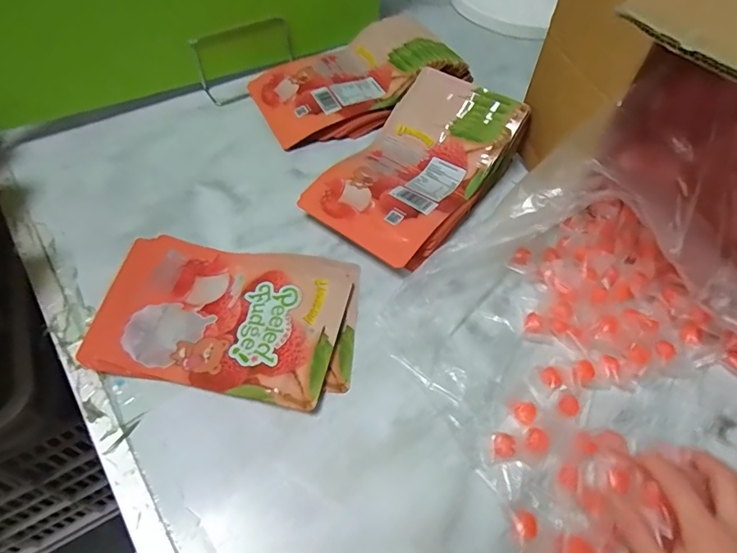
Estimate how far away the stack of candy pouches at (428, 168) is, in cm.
57.9
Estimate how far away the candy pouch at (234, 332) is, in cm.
49.0
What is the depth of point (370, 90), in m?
0.653
